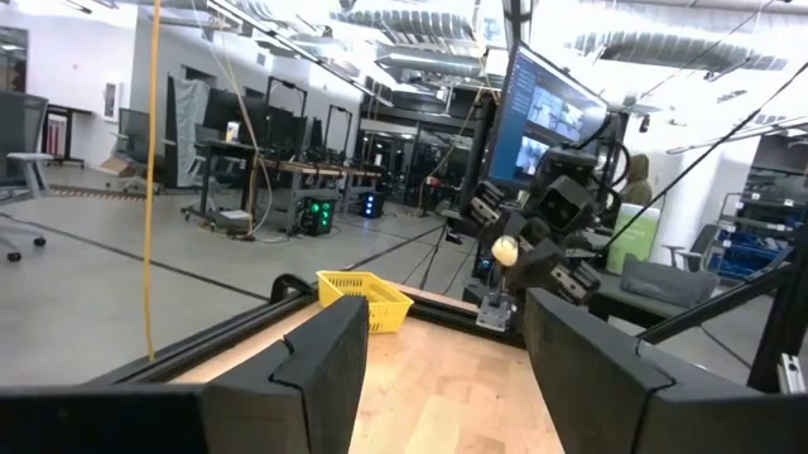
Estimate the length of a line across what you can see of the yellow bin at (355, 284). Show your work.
Actual size: about 16.8 cm
Opposite edges: (317, 273), (403, 320)
Size in the image = sqrt((403 - 317)^2 + (320 - 273)^2) = 98 px
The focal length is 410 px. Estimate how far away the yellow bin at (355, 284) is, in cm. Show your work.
Distance = focal length * actual size / size in the image = 410 * 16.8 / 98 = 70.3 cm
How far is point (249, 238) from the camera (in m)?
4.241
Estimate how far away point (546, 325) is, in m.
0.091
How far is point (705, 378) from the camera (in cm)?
6.1
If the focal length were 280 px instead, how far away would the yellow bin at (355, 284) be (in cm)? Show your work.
Distance = focal length * actual size / size in the image = 280 * 16.8 / 98 = 48.0 cm
